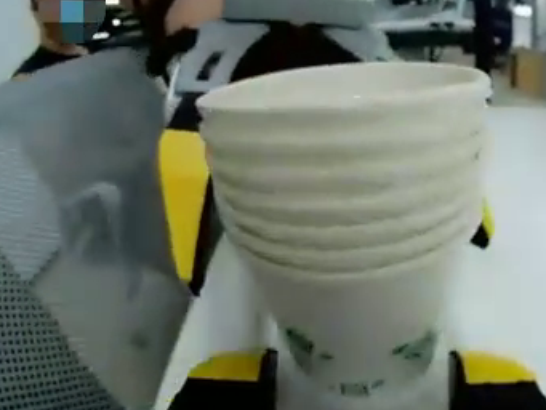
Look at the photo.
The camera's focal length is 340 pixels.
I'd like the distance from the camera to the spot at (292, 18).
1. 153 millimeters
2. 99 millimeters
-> 1
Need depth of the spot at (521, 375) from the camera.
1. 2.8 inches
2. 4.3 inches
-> 1
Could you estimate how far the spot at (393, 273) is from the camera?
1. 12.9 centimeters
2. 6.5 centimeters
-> 2
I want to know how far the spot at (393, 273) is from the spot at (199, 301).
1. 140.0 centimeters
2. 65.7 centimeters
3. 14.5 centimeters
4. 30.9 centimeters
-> 3
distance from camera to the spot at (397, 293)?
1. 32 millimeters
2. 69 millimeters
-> 2
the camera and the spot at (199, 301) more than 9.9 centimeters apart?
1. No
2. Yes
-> 2
